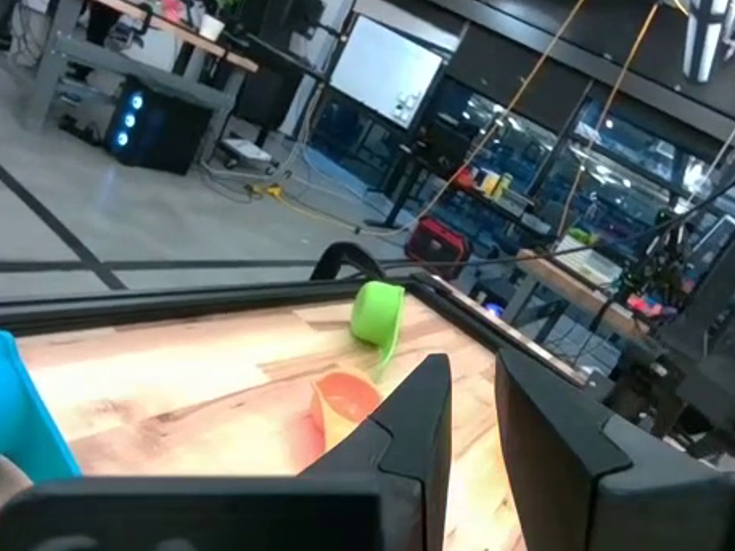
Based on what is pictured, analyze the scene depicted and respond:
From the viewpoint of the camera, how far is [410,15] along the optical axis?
4456mm

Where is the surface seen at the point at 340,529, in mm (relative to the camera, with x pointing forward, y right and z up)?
(36, -2, -17)

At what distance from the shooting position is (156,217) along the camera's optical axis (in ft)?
9.549

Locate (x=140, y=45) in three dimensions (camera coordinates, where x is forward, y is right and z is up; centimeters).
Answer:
(355.9, -146.0, 149.5)

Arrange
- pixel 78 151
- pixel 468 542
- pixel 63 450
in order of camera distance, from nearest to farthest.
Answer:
pixel 63 450 < pixel 468 542 < pixel 78 151

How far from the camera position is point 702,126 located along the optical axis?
3.807 m

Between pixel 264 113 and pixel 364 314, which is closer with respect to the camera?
pixel 364 314

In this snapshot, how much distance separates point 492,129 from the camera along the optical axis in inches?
163.42

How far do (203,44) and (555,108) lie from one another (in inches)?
104.47

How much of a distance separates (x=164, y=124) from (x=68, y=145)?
0.545 m

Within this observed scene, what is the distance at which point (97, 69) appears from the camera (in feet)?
11.763

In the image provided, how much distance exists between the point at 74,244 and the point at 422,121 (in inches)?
107.72

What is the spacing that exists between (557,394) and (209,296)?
448 millimetres

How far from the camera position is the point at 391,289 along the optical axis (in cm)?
58.3

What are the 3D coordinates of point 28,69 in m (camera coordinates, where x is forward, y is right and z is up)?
(3.369, -2.031, 1.241)

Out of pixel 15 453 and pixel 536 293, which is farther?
pixel 536 293

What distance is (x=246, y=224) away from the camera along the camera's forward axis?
345.6cm

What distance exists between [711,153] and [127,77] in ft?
13.666

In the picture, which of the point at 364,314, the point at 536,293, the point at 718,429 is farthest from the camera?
the point at 536,293

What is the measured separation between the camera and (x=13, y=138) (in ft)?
9.766

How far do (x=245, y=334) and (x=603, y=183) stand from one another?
4085mm

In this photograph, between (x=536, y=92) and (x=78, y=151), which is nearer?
(x=78, y=151)

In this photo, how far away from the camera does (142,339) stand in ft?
1.366
